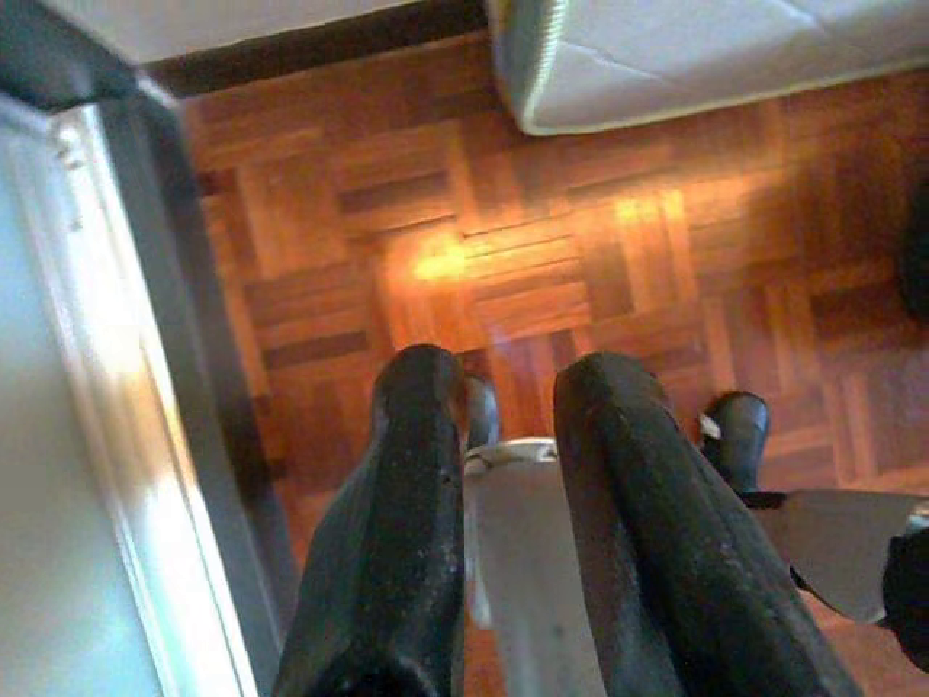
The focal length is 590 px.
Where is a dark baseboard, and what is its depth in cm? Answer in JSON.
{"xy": [305, 44], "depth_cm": 62.2}
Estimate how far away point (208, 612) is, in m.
0.600
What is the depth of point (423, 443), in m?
0.071
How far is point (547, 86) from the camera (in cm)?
48.2
